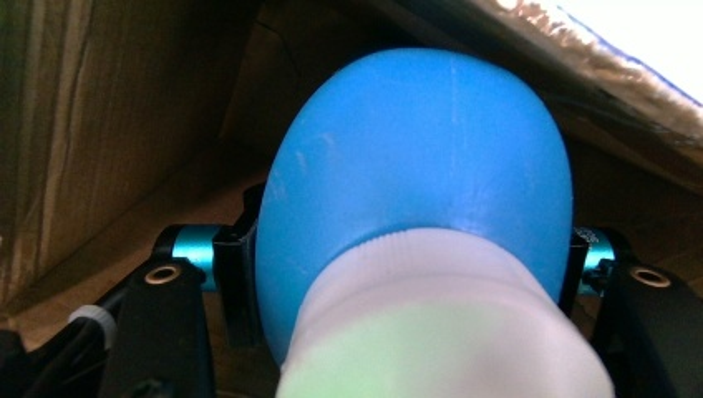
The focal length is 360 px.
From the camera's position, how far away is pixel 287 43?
0.198m

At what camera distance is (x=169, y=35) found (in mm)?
102

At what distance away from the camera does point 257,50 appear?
0.199 metres

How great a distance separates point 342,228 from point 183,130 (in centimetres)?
10.2

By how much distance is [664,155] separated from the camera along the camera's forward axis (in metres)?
0.072

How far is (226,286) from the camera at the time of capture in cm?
9.6

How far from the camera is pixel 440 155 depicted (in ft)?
0.243

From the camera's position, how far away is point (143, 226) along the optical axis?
0.119 metres

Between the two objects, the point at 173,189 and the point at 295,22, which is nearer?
the point at 173,189

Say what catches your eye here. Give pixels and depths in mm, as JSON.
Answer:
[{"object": "blue-and-white rounded plastic bottle", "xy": [415, 218], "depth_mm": 75}]

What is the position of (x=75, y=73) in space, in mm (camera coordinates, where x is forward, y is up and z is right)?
(69, 24, -54)

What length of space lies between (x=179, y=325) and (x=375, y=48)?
0.174 metres

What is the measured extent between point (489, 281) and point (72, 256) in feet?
0.340

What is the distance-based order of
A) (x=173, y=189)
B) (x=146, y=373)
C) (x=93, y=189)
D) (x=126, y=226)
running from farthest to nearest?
(x=173, y=189) → (x=126, y=226) → (x=93, y=189) → (x=146, y=373)

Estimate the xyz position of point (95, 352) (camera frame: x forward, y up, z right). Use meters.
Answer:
(0.077, -0.033, -0.055)

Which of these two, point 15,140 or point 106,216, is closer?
point 15,140

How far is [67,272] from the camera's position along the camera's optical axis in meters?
0.086

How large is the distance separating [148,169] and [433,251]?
105 mm
